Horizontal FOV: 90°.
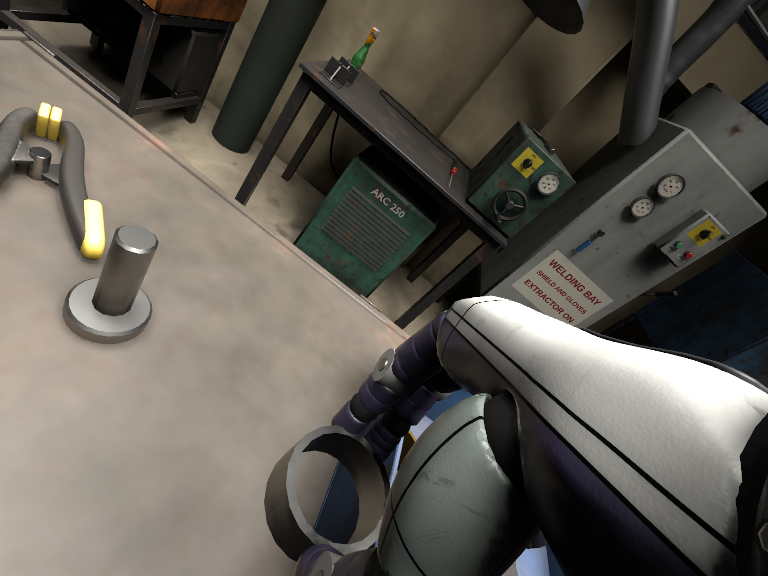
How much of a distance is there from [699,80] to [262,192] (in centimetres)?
226.6

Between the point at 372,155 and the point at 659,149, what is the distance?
1213mm

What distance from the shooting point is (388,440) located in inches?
6.76

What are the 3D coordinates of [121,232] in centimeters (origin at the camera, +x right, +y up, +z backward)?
(-15.8, 3.3, -23.0)

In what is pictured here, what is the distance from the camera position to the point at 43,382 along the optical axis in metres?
0.23

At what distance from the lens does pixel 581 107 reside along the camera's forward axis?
2.04 metres

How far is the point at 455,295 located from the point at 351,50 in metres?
1.69

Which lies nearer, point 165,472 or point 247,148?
point 165,472

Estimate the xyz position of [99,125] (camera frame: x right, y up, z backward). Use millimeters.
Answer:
(-291, 166, -391)

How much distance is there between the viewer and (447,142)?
217.5 cm

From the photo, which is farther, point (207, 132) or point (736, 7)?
point (207, 132)

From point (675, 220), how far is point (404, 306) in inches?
55.39

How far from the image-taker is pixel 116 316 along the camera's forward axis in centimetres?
27.0

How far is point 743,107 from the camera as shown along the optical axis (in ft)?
4.76

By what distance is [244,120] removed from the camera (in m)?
2.16

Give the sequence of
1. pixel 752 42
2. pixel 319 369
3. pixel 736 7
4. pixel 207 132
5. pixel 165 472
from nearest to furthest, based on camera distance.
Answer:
pixel 165 472 < pixel 319 369 < pixel 736 7 < pixel 752 42 < pixel 207 132

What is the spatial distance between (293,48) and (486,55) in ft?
3.29

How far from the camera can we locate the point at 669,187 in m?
1.56

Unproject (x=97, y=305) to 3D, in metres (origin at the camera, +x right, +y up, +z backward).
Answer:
(-0.194, -0.012, -0.259)

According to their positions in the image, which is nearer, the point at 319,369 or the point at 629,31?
the point at 319,369

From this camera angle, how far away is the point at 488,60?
202.5 centimetres

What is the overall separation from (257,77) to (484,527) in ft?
7.72

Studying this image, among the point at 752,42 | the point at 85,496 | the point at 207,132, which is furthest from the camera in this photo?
the point at 207,132
